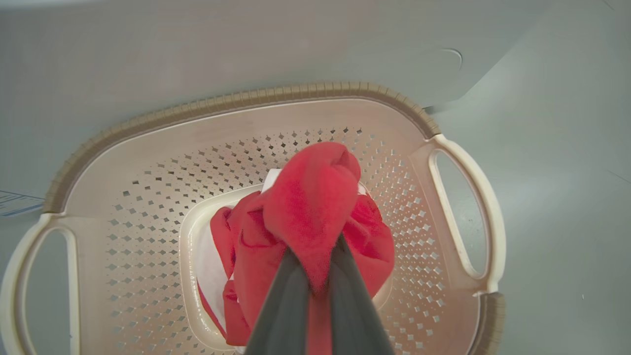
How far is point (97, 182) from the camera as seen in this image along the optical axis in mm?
170

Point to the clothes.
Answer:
(310, 197)

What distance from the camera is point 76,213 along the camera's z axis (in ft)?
0.531

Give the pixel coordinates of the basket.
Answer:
(246, 96)

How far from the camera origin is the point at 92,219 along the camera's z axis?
0.569 ft
